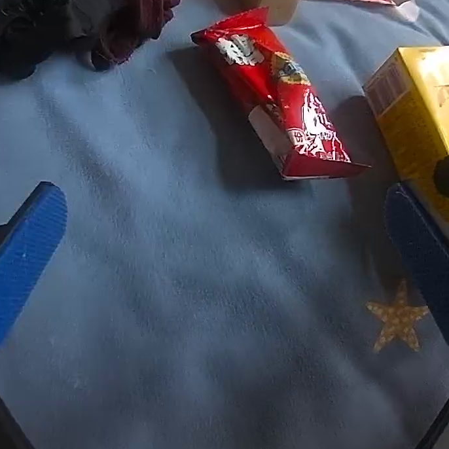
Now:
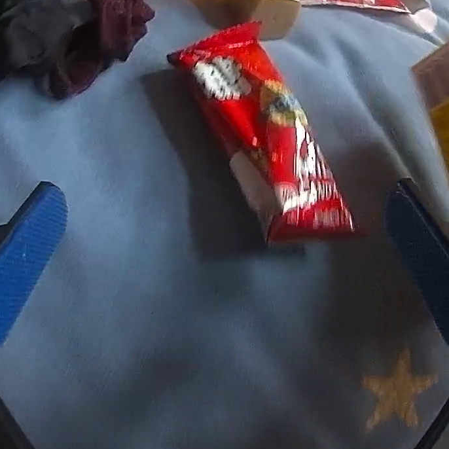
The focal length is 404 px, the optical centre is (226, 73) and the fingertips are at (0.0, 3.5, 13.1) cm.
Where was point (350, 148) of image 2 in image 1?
[346, 109]
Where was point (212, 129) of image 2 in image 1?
[233, 89]
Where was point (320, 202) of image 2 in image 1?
[324, 145]
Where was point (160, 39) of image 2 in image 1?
[182, 22]
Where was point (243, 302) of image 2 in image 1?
[263, 231]
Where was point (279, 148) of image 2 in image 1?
[289, 102]
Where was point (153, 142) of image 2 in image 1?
[183, 102]
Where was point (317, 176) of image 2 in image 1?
[321, 125]
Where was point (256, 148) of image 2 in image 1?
[271, 102]
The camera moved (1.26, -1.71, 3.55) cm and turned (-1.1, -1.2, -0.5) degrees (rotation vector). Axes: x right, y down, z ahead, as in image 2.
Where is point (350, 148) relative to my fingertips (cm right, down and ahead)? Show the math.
Match in image 1: (346, 109)
Lens distortion: small
Without the rotation = (346, 109) rotated by (1.1, 1.2, 0.5) degrees = (355, 102)
Parallax in y = 102 - 148 = -46 px
Pixels from centre = 102 - 73 = 29 px
Depth = (focal length × move down - pixels from centre × move ahead) / parallax = (404 × (-1.71) - 29 × 3.55) / (-46) = (-690.84 - 102.95) / (-46) = -793.79 / (-46) = 17.3 cm
Right of the camera ≈ 5.5 cm
Down from the camera ≈ 3.4 cm
Offset = (right, down, depth) - fingertips = (5.5, 3.4, 17.3) - (0.0, 3.5, 13.1) = (5.5, -0.1, 4.2) cm
Would closing now pinch that exact spot? no
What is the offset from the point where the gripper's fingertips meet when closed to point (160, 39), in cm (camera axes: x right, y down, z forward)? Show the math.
Match in image 1: (182, 22)
Lens distortion: small
Without the rotation = (182, 22) rotated by (1.1, 1.2, 0.5) degrees = (191, 14)
Parallax in x = 191 - 160 = 31 px
Pixels from centre = 191 - 226 = -35 px
Depth = (focal length × move right - pixels from centre × move ahead) / parallax = (404 × 1.26 - (-35) × 3.55) / 31 = (509.04 - (-124.25)) / 31 = 633.29 / 31 = 20.4 cm
Right of the camera = (x - centre x) × depth / focal length = (160 - 226) × 20.4 / 404 = -3.3 cm
Down from the camera = (y - centre y) × depth / focal length = (39 - 73) × 20.4 / 404 = -1.7 cm
Offset = (right, down, depth) - fingertips = (-3.3, -1.7, 20.4) - (0.0, 3.5, 13.1) = (-3.3, -5.2, 7.3) cm
Would closing now pinch that exact spot? no
